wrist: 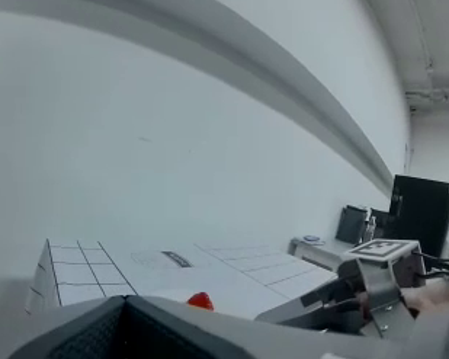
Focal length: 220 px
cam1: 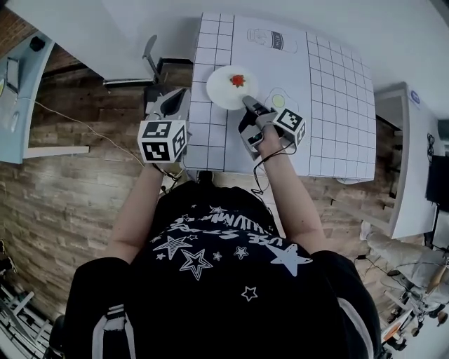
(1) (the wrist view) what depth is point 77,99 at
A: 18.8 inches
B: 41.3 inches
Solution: A
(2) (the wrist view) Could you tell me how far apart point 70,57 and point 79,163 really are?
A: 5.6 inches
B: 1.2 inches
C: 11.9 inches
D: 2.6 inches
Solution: C
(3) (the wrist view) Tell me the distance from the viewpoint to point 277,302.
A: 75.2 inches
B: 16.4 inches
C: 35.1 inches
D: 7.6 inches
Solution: B
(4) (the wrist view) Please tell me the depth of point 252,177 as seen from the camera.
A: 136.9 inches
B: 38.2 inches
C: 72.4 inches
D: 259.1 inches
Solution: B
